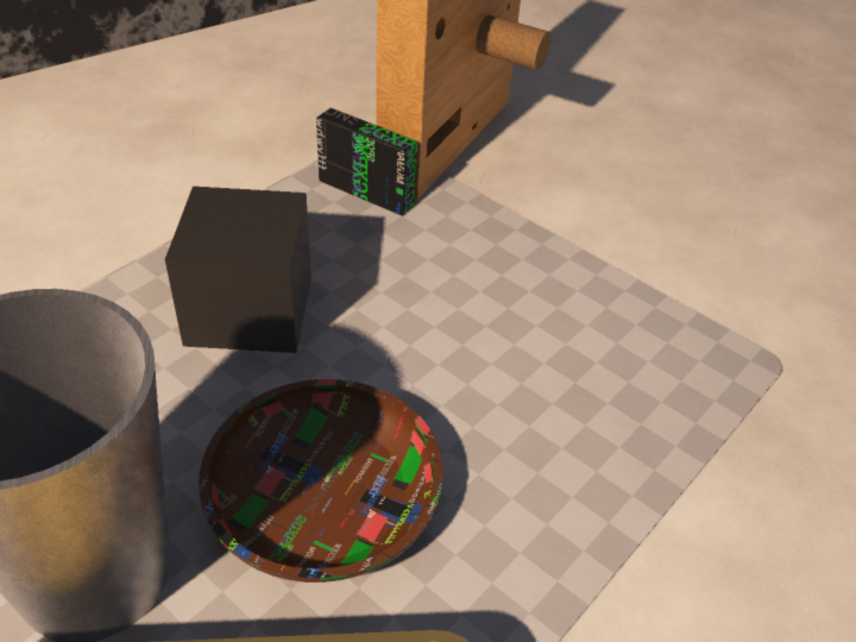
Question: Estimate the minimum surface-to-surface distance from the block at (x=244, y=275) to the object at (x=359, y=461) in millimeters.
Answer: 35

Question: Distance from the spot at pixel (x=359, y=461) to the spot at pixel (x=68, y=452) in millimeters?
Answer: 120

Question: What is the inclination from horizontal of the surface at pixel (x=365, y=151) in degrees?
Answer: 90

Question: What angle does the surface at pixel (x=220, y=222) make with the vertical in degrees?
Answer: 90

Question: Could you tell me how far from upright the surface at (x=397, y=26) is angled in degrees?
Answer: 0

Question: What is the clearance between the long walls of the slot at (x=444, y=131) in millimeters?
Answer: 13

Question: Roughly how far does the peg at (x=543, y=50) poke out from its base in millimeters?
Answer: 39

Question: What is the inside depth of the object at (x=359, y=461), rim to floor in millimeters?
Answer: 14

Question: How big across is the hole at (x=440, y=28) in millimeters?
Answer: 12

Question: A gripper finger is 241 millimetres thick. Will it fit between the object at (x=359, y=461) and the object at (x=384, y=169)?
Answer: no

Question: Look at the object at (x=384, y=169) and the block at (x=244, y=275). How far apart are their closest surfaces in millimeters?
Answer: 74

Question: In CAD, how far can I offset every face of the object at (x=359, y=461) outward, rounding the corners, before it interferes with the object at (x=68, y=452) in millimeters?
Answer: 15

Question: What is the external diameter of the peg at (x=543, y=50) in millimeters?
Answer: 23

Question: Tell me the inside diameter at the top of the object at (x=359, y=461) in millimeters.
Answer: 94

